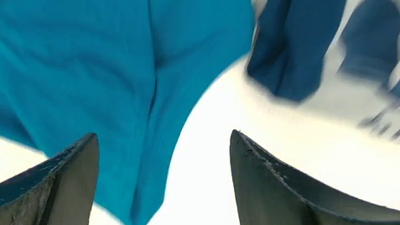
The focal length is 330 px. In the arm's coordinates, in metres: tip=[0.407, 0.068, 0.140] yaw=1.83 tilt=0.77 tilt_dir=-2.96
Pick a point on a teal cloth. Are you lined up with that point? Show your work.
Teal cloth: at (73, 16)
Where the gripper would land if lowered straight down: (154, 103)
Gap right in the image ≈ -0.065 m
Gap up in the image ≈ 0.069 m
Image right, in the arm's axes = (cos(yaw), sin(yaw)) = (cos(1.83), sin(1.83)) = (-0.256, 0.967)
Image up, in the arm's axes = (-sin(yaw), cos(yaw)) = (-0.967, -0.256)
Move = gap right * image right + gap up * image up = -0.065 * (-0.256, 0.967) + 0.069 * (-0.967, -0.256) = (-0.050, -0.081) m
Goal = tip + move = (0.407, 0.068) + (-0.050, -0.081) = (0.357, -0.013) m
Distance to move = sqrt((-0.050)^2 + (-0.081)^2) = 0.095 m
Lined up (within 0.02 m)? 0.095 >= 0.02, so no
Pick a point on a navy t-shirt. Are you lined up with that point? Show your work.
Navy t-shirt: at (299, 33)
Where the gripper would land if lowered straight down: (154, 103)
Gap right in the image ≈ 0.104 m
Gap up in the image ≈ 0.056 m
Image right, in the arm's axes = (cos(yaw), sin(yaw)) = (cos(1.83), sin(1.83)) = (-0.256, 0.967)
Image up, in the arm's axes = (-sin(yaw), cos(yaw)) = (-0.967, -0.256)
Move = gap right * image right + gap up * image up = 0.104 * (-0.256, 0.967) + 0.056 * (-0.967, -0.256) = (-0.081, 0.086) m
Goal = tip + move = (0.407, 0.068) + (-0.081, 0.086) = (0.326, 0.154) m
Distance to move = sqrt((-0.081)^2 + 0.086^2) = 0.118 m
Lined up (within 0.02 m)? 0.118 >= 0.02, so no
